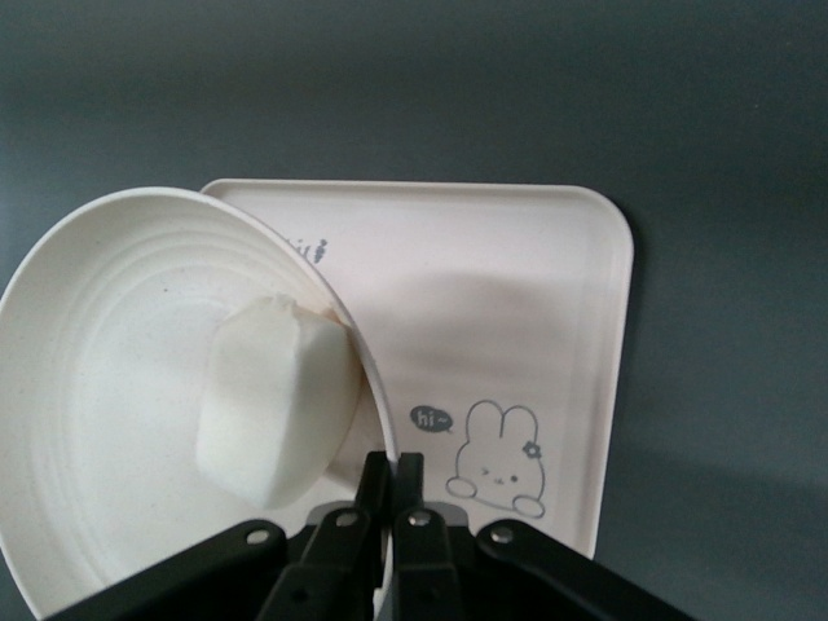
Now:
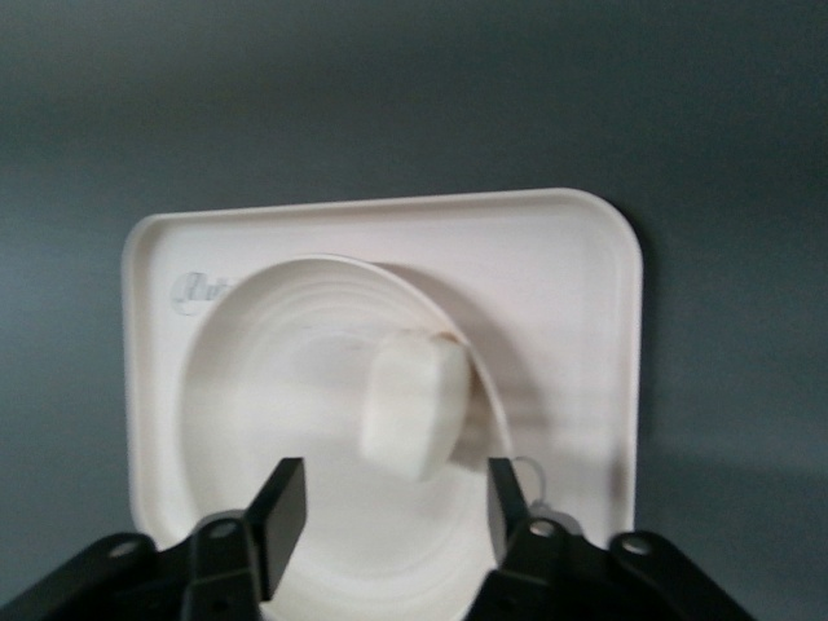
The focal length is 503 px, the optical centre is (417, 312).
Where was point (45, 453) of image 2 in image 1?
hidden
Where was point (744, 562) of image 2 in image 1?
[691, 501]
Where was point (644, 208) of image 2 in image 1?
[640, 208]
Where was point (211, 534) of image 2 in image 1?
on the gripper
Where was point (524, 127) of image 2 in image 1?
[546, 131]
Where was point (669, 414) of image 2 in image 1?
[643, 379]
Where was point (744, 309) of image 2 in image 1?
[712, 297]
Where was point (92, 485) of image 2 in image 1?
hidden
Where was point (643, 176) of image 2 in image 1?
[641, 181]
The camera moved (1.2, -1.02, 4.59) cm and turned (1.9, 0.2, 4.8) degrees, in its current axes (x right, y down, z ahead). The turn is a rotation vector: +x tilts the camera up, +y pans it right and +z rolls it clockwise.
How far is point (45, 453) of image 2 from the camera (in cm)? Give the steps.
In image 1: hidden, so can't triangulate
Estimated depth ~ 38.0 cm
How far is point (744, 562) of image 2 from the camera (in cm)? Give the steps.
In image 1: (691, 501)
Lens distortion: small
Without the rotation = (691, 501) rotated by (-1.9, -0.2, -4.8) degrees = (708, 496)
Shift in y = 496 - 562 = -66 px
Pixels from centre = 496 - 312 = 184 px
Depth = (focal length * move down - pixels from centre * move ahead) / shift = (503 * (-1.02) - 184 * 4.59) / (-66) = (-513.06 - 844.56) / (-66) = -1357.62 / (-66) = 20.6 cm
